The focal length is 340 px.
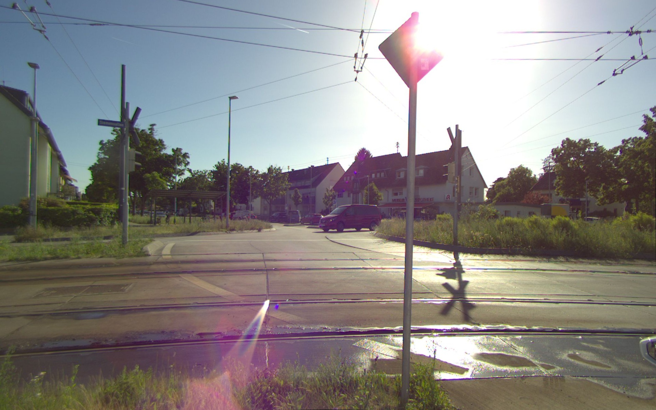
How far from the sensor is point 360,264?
27.8ft

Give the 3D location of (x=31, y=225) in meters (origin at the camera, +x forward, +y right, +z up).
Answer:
(15.61, -13.87, -0.79)

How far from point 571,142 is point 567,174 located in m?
3.76

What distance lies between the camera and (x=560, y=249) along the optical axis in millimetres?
11550

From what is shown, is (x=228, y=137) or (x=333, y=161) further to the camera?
(x=333, y=161)

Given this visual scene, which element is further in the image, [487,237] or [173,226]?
[173,226]

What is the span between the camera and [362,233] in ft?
55.1

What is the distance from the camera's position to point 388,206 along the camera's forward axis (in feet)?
176

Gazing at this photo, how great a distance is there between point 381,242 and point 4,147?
25.0 metres

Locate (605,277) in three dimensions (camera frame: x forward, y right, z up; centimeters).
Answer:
(751, 615, -151)

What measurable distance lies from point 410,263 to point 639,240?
4.51m

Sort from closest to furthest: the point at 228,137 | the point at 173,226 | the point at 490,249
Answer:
1. the point at 490,249
2. the point at 173,226
3. the point at 228,137

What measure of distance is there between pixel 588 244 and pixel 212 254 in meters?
12.4

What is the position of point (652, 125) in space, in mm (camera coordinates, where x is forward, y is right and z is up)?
(34764, 33257, 8173)

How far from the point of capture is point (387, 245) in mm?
12327

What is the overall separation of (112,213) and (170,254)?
53.0 feet

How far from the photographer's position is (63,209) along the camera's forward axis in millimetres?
19268

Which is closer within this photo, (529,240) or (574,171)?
(529,240)

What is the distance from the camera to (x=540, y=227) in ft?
40.9

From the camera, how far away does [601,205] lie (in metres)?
62.4

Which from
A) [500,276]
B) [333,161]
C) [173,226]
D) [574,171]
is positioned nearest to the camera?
[500,276]

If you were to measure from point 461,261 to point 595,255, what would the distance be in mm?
5289

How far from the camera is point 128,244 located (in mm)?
10572
